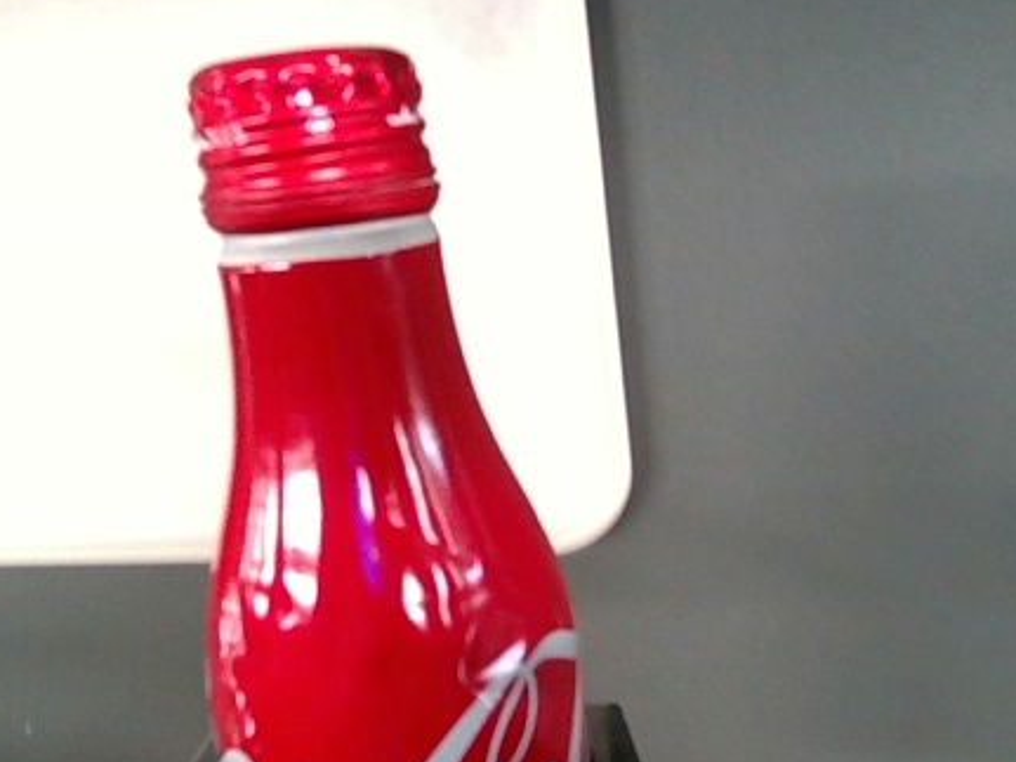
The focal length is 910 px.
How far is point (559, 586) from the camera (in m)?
0.112
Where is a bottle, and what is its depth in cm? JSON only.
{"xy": [392, 638], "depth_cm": 9.8}
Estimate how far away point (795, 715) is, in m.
0.345
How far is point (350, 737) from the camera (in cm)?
9.9
